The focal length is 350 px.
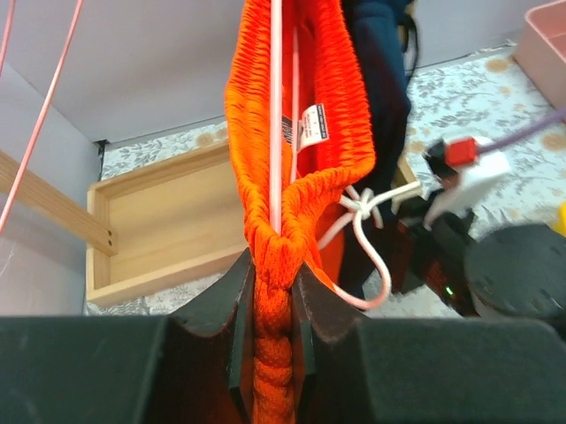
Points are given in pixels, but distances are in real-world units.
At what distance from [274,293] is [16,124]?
675 mm

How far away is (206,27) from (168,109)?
20.4 centimetres

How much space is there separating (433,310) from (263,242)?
18.71 inches

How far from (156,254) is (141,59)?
1.188ft

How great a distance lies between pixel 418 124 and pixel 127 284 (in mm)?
594

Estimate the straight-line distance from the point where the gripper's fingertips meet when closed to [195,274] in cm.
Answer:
45.2

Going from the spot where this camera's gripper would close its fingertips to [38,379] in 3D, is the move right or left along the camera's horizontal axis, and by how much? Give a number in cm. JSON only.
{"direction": "left", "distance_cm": 1.9}

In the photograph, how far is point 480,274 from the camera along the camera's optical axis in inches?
7.86

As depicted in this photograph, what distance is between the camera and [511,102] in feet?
2.105

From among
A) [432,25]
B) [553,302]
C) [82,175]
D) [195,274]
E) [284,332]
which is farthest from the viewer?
[82,175]

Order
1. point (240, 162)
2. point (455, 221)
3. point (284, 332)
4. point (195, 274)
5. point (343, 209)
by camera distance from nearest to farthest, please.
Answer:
point (284, 332) → point (240, 162) → point (343, 209) → point (455, 221) → point (195, 274)

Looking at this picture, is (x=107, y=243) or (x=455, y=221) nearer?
(x=455, y=221)

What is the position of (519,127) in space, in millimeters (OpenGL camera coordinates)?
(436, 157, -614)

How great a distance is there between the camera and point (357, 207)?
0.846 feet

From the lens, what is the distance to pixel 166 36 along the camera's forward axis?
607 millimetres

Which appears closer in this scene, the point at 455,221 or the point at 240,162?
the point at 240,162

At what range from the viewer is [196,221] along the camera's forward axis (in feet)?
2.101

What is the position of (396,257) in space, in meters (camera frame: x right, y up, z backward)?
(0.110, -0.038, -0.314)

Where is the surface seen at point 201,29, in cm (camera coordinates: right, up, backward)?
(-13.2, 32.8, -60.8)

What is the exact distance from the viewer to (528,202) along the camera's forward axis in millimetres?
550

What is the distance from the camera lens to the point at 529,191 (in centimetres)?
55.8

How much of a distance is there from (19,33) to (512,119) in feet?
2.848

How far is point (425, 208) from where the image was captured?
0.291 meters

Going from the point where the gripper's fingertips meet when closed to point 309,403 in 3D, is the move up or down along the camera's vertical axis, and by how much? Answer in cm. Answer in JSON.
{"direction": "down", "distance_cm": 2.0}

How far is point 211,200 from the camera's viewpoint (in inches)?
25.82

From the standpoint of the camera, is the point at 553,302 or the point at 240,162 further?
the point at 553,302

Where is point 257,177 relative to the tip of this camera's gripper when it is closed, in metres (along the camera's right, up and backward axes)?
(-0.006, 0.034, 0.003)
